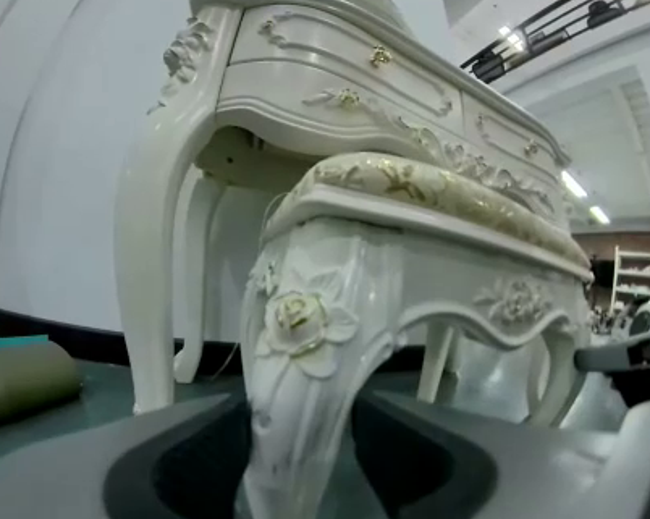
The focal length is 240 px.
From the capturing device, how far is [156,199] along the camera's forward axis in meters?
0.209

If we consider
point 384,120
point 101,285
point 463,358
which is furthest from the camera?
point 463,358

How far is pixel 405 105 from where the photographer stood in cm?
33.0

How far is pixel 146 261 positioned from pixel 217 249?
41.7cm

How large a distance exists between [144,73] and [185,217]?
1.622 ft

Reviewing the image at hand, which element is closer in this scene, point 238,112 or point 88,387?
point 238,112

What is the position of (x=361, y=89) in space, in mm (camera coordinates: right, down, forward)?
(52, -223, 290)

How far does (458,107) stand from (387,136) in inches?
7.97

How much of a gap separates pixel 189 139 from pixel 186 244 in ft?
1.137

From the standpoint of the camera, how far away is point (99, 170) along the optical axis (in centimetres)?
49.4

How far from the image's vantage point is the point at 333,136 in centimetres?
27.4

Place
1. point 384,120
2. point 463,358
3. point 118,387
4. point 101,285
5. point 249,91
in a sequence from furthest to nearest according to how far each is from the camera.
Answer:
point 463,358
point 101,285
point 118,387
point 384,120
point 249,91

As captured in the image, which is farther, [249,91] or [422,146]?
[422,146]

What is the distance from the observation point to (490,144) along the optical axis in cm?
40.7

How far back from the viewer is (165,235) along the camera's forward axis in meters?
0.224

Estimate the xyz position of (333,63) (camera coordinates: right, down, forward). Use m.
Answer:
(0.017, -0.251, 0.270)

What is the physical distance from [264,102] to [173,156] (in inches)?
4.62

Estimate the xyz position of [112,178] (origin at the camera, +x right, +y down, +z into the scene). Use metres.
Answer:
(-0.570, -0.232, 0.510)

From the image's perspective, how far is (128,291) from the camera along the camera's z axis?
205 millimetres

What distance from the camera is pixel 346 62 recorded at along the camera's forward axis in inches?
10.95

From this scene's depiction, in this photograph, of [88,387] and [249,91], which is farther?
[88,387]

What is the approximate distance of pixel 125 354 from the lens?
51.9 cm

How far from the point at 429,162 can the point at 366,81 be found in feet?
0.486
